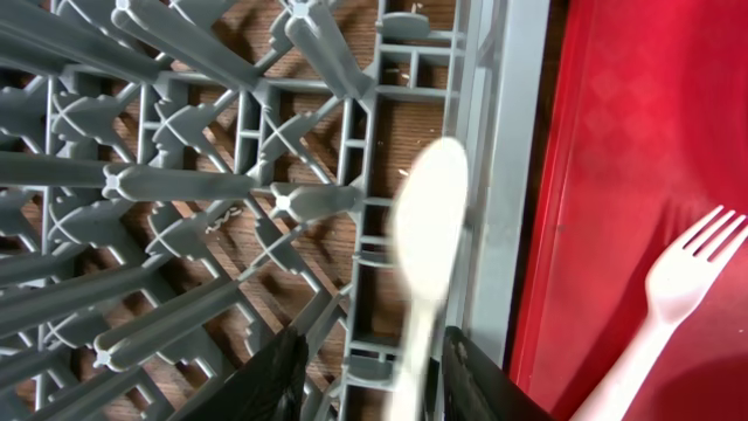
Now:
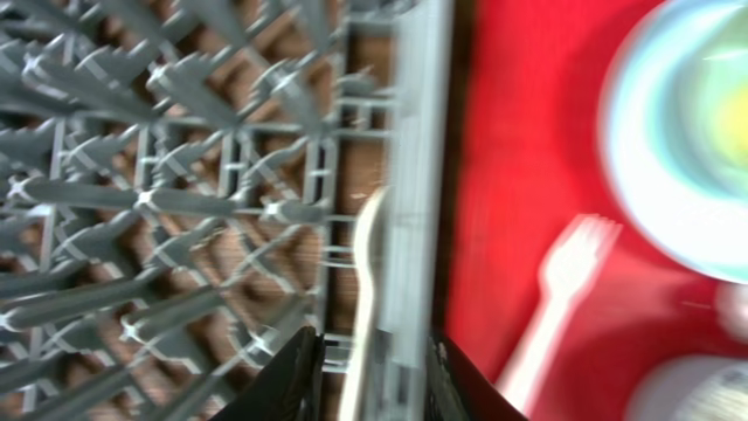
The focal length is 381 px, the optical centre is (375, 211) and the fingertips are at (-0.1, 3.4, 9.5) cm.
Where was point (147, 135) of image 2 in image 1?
[147, 94]
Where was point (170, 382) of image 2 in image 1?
[185, 379]
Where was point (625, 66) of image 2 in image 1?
out of view
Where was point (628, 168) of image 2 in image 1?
out of view
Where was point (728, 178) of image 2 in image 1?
out of view
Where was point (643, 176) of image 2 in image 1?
out of view
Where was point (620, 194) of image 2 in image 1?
out of view
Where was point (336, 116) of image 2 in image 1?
[375, 68]
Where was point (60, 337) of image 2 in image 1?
[58, 330]
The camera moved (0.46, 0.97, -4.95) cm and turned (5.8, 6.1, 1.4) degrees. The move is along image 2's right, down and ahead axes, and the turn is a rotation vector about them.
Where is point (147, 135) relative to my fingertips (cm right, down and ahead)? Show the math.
In image 1: (147, 94)
Lens distortion: small
With the camera's turn undone = (147, 94) rotated by (-5.8, -6.1, -1.4) degrees = (92, 134)
Disparity in x = 92 - 147 = -55 px
Pixels from centre = 92 - 375 = -283 px
Depth = (focal length * move right - pixels from centre * move ahead) / disparity = (381 * 0.46 - (-283) * (-4.95)) / (-55) = (175.26 - 1400.85) / (-55) = -1225.59 / (-55) = 22.3 cm
Right of the camera = (x - centre x) * depth / focal length = (147 - 375) * 22.3 / 381 = -13.3 cm
Down from the camera = (y - centre y) * depth / focal length = (135 - 211) * 22.3 / 381 = -4.4 cm
From the fingertips = (right, down, depth) - fingertips = (-13.3, -4.4, 22.3) - (-0.1, 3.4, 9.5) = (-13.2, -7.8, 12.8) cm
If I closed now, would that point be between the fingertips? no
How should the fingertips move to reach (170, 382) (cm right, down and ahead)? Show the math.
In image 1: (185, 379)
Lens distortion: small
With the camera's turn undone = (185, 379) rotated by (-5.8, -6.1, -1.4) degrees = (124, 446)
Disparity in y = 446 - 382 = 64 px
Pixels from centre = 446 - 211 = 235 px
Depth = (focal length * move down - pixels from centre * move ahead) / disparity = (381 * 0.97 - 235 * (-4.95)) / 64 = (369.57 - (-1163.25)) / 64 = 1532.82 / 64 = 24.0 cm
Right of the camera ≈ -13.2 cm
Down from the camera ≈ 10.9 cm
From the fingertips = (right, down, depth) - fingertips = (-13.2, 10.9, 24.0) - (-0.1, 3.4, 9.5) = (-13.1, 7.5, 14.5) cm
If I closed now, would that point be between the fingertips? no
